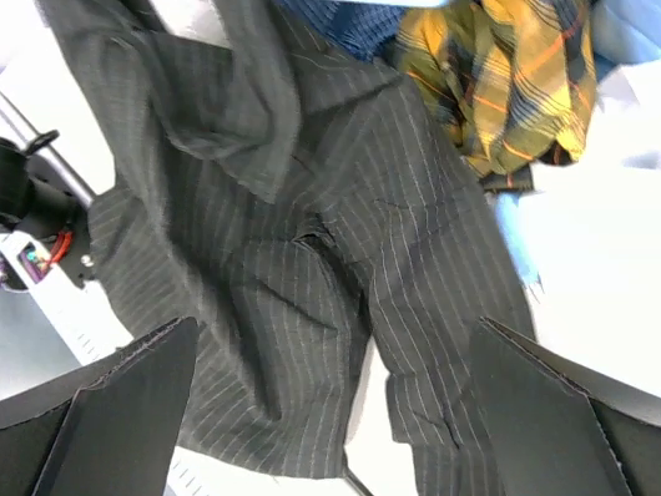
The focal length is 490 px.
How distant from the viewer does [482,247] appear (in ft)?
1.424

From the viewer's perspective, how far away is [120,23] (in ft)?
1.007

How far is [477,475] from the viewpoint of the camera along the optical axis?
395mm

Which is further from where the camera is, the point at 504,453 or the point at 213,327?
the point at 213,327

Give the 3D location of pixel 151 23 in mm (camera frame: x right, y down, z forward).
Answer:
(-120, -151, 326)

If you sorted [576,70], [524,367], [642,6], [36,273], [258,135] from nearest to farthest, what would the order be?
[524,367] → [642,6] → [576,70] → [258,135] → [36,273]

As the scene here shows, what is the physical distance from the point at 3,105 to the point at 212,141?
50.4cm

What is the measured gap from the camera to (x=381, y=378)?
449 mm

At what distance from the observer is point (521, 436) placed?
0.093 meters

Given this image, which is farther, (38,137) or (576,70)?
(38,137)

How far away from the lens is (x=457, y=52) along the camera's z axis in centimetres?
42.2

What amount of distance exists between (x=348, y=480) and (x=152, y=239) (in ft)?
1.014

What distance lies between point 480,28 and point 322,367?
12.50 inches

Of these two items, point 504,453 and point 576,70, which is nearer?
point 504,453

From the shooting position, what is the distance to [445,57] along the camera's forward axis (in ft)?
1.388

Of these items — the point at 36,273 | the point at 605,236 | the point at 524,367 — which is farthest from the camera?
the point at 36,273

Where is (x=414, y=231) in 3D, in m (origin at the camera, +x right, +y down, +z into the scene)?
(0.073, -0.015, 0.424)

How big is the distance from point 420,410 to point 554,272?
0.539ft

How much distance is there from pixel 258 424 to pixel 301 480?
0.069m

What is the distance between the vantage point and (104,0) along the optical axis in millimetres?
298

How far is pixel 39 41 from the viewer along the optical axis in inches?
26.77

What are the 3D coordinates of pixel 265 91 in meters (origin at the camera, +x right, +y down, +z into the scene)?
(-0.044, -0.106, 0.330)

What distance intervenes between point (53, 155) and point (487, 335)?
0.657 meters
